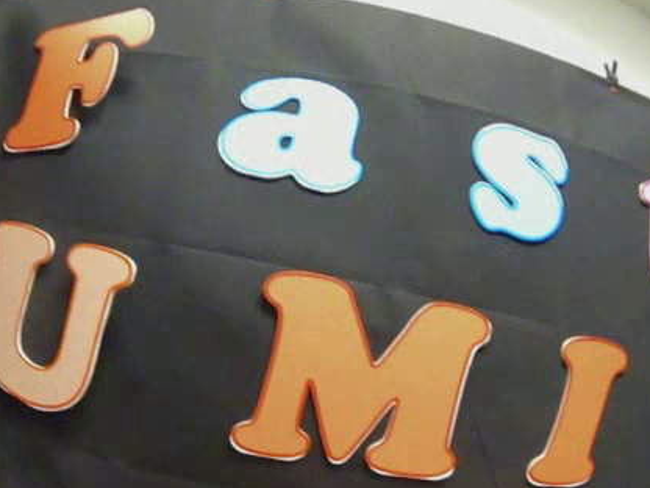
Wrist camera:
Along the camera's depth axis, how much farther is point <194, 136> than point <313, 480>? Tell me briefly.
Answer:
9.8cm.
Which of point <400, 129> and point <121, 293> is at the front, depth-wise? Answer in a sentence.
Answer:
Point <121, 293> is closest.
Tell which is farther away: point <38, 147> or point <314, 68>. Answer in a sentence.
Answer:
Point <314, 68> is further away.
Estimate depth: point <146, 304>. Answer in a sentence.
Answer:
That's 66.7cm.
